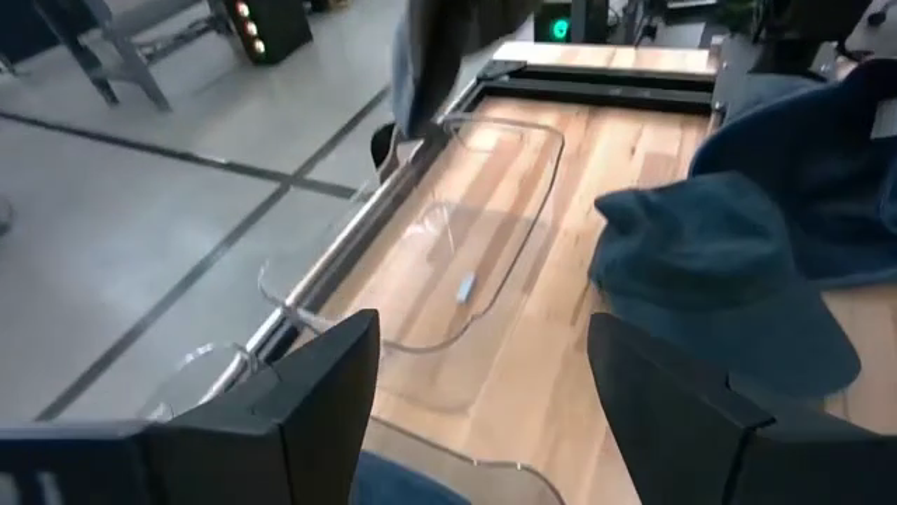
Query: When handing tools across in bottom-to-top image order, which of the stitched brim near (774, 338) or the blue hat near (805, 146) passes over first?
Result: The stitched brim.
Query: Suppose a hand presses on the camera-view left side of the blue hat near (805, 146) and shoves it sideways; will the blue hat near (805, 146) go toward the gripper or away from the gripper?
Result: Away from the gripper.
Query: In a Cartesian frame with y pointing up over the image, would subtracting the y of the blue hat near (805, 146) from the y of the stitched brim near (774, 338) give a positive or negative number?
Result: Negative.
